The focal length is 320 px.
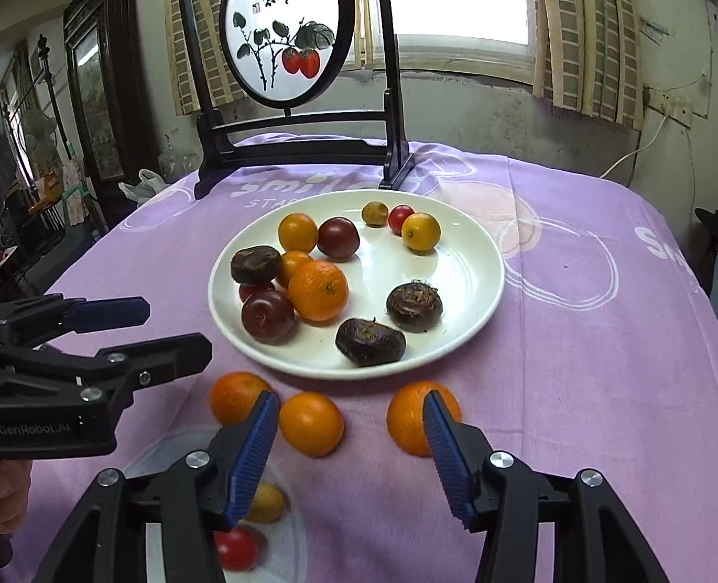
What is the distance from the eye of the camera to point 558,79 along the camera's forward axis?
1.762 feet

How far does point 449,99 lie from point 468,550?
3.532 feet

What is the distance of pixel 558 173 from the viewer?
433 millimetres

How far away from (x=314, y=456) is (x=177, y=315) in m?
0.20

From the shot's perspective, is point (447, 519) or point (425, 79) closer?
point (447, 519)

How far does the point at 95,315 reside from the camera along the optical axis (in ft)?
0.47

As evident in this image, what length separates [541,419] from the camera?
17.7cm

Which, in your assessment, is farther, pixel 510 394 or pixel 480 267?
pixel 480 267

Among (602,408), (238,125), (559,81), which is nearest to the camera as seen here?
(602,408)

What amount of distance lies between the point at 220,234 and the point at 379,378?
0.29 m

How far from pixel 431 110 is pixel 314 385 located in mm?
989

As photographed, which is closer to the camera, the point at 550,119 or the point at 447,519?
the point at 447,519

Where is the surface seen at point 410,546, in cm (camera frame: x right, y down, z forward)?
(2.9, 13.6, 13.2)

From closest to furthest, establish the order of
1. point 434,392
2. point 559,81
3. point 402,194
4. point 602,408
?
point 434,392 → point 602,408 → point 402,194 → point 559,81

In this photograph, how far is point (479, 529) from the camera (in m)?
0.06

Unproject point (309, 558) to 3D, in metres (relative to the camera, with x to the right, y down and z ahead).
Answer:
(-0.026, 0.144, 0.130)

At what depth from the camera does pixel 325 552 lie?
0.435 feet

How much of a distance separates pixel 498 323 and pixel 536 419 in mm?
86

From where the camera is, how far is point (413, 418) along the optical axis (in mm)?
164

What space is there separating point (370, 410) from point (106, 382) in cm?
15.9

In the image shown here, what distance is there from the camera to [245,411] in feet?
0.57

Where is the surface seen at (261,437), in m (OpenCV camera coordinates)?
(-0.032, 0.048, 0.096)

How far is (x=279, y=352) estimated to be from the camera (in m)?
0.23
